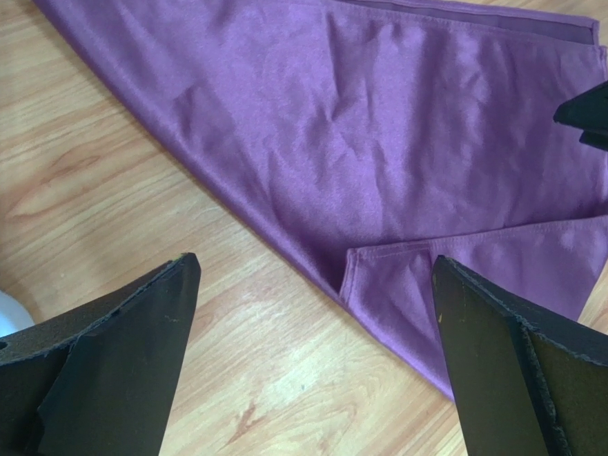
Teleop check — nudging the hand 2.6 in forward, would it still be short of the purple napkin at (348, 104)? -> Yes.
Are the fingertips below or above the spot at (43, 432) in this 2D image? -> Above.
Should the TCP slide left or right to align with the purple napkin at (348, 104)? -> Right.
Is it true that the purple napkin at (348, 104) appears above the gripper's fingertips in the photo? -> Yes.
